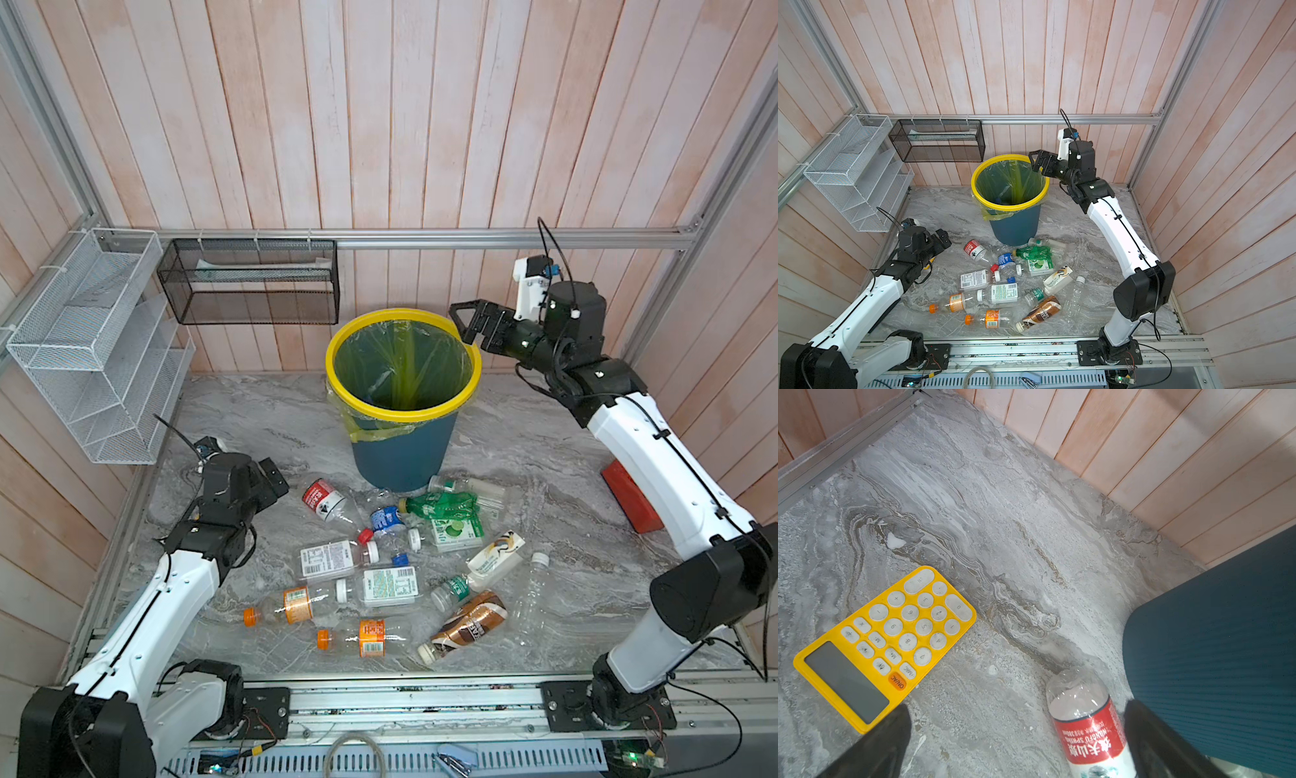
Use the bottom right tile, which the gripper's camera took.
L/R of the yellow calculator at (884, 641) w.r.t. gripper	left
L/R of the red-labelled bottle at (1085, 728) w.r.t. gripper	right
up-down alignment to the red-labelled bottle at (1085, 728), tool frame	down by 10 cm
